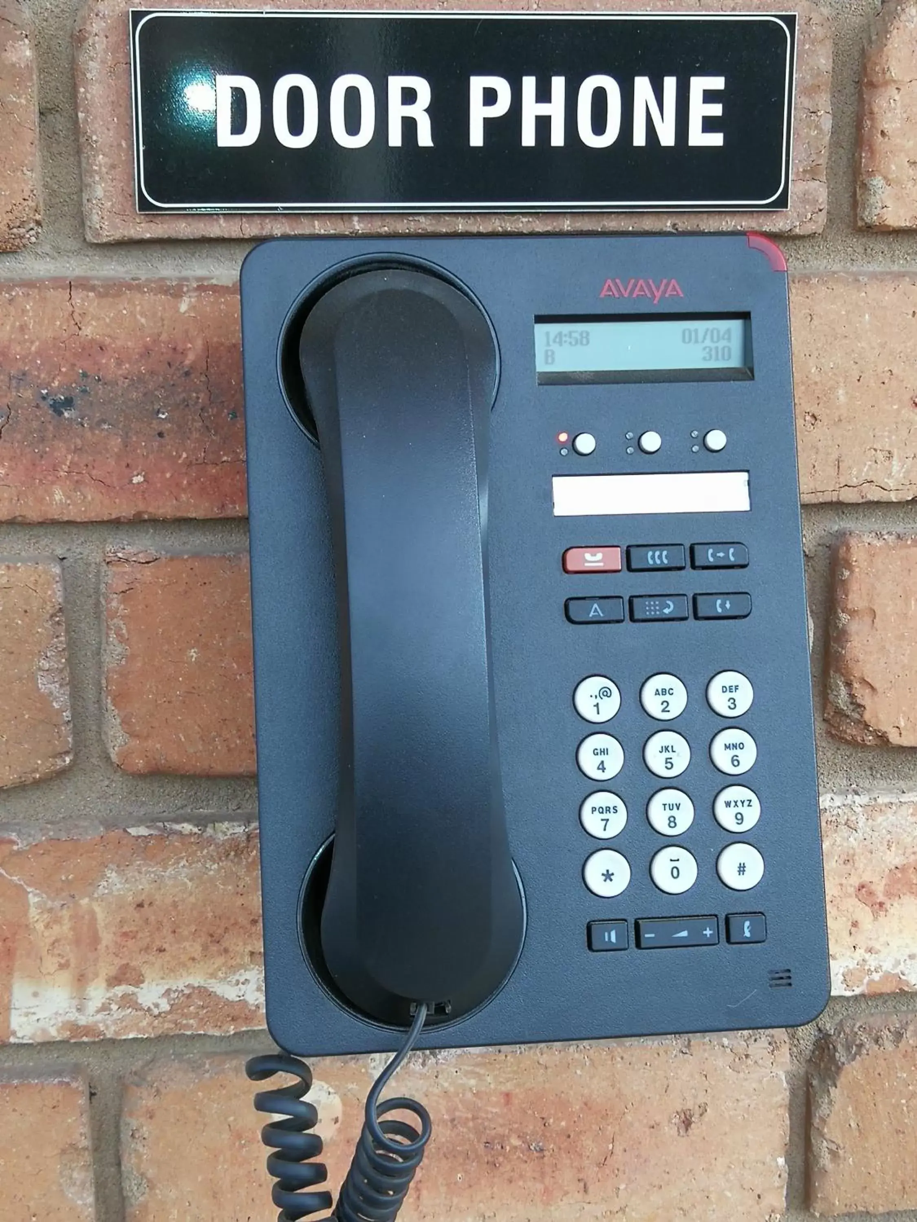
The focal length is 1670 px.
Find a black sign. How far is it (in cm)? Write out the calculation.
Location: (459, 113)
Edges: (136, 113), (791, 113)
Span in the image = 791 - 136 = 655 px
True span ~ 19.8 cm
Distance = focal length * true span / span in the image = 1670 * 19.8 / 655 = 50.5 cm
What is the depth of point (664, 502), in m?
0.47
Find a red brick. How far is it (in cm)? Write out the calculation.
Location: (179, 665)
Edges: (169, 557), (188, 772)
Span in the image = sqrt((188 - 169)**2 + (772 - 557)**2) = 216 px
True span ~ 6.7 cm
Distance = focal length * true span / span in the image = 1670 * 6.7 / 216 = 51.8 cm
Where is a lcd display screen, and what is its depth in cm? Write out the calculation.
Location: (644, 348)
Edges: (537, 351), (750, 348)
Span in the image = sqrt((750 - 537)**2 + (351 - 348)**2) = 213 px
True span ~ 6.0 cm
Distance = focal length * true span / span in the image = 1670 * 6.0 / 213 = 47.0 cm
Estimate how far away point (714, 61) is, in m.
0.51
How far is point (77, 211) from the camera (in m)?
0.51
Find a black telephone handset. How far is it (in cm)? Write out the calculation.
Location: (410, 647)
Edges: (397, 274), (434, 1013)
Span in the image = sqrt((434 - 397)**2 + (1013 - 274)**2) = 740 px
True span ~ 19.7 cm
Distance = focal length * true span / span in the image = 1670 * 19.7 / 740 = 44.5 cm
